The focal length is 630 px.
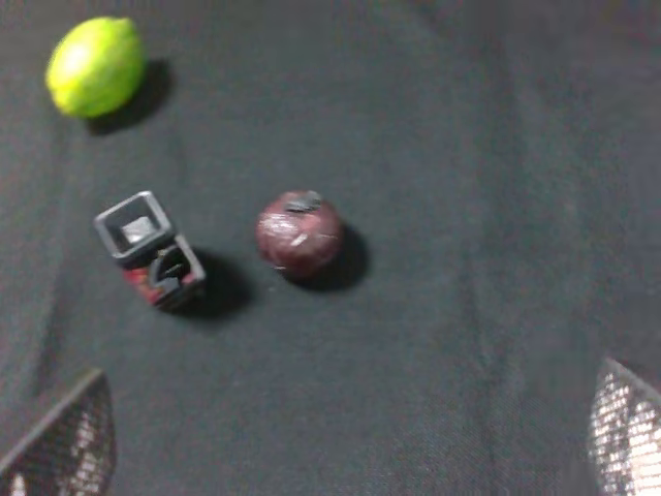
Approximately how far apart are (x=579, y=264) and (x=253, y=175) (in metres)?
0.250

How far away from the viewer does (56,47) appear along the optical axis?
1.865 feet

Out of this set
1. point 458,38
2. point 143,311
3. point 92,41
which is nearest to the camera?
point 143,311

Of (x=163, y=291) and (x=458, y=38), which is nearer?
(x=163, y=291)

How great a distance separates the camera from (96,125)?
1.722 ft

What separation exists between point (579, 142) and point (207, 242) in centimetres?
29.6

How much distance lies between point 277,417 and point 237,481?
44 millimetres

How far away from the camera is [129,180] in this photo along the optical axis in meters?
0.498

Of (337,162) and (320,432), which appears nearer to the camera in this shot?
(320,432)

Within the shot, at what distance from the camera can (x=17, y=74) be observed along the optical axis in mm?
556

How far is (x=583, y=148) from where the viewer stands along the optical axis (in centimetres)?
48.8

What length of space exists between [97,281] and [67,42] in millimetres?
192

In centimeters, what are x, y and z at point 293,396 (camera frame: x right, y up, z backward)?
(-2.5, -9.7, -41.1)

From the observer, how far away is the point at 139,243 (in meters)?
0.387

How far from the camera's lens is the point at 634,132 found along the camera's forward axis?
1.615 ft

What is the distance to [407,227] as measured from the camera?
465 mm

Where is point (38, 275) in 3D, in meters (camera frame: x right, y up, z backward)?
(-0.214, -0.020, -0.463)

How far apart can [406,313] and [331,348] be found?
57mm

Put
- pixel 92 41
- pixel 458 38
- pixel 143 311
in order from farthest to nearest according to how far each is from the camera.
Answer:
1. pixel 458 38
2. pixel 92 41
3. pixel 143 311

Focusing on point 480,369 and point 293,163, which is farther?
point 293,163

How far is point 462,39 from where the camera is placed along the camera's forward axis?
1.795 feet

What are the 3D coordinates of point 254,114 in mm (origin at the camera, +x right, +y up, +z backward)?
(-64, 111, -522)

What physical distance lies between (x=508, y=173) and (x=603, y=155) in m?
0.074
